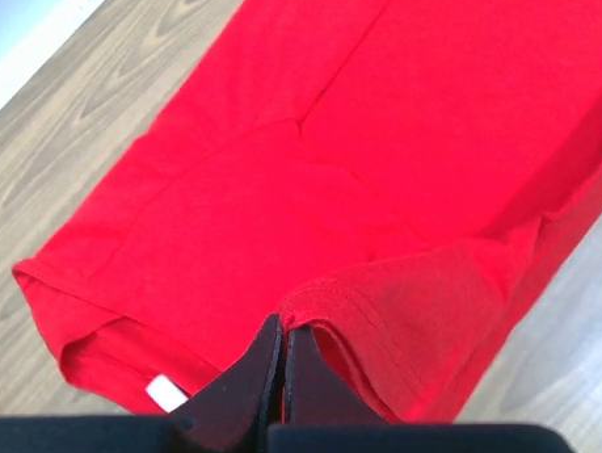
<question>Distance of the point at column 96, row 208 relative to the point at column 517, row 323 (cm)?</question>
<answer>30.9 centimetres</answer>
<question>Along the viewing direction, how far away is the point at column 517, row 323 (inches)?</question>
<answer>12.5 inches</answer>
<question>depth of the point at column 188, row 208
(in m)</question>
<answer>0.380 metres</answer>
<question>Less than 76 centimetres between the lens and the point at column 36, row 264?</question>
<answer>Yes</answer>
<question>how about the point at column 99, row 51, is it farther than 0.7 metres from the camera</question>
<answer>No</answer>
